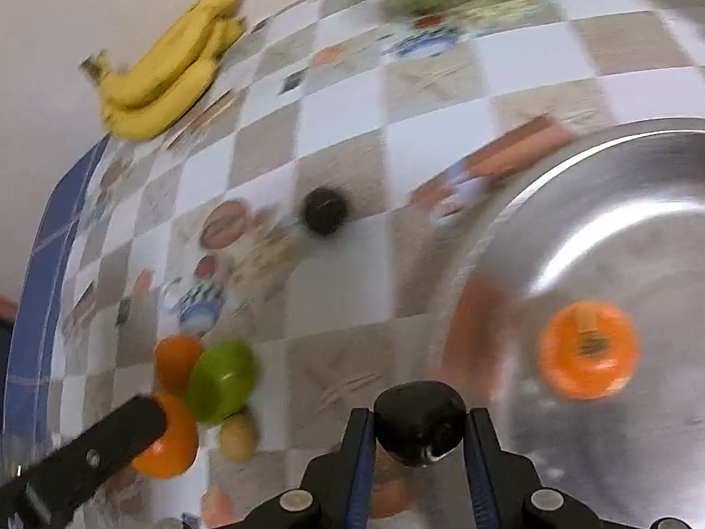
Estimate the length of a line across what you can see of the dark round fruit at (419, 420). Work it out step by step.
Actual size ≈ 2.5 cm
Opposite edges: (412, 381), (428, 464)
Apparent size = √((428 − 412)² + (464 − 381)²) = 85 px
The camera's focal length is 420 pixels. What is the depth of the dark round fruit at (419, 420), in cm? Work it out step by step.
Distance = focal length × actual size / apparent size = 420 × 2.5 / 85 = 12.4 cm
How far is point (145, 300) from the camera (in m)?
0.296
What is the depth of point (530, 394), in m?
0.169
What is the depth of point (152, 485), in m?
0.242
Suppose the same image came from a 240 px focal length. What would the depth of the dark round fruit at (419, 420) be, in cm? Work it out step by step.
Distance = focal length × actual size / apparent size = 240 × 2.5 / 85 = 7.1 cm
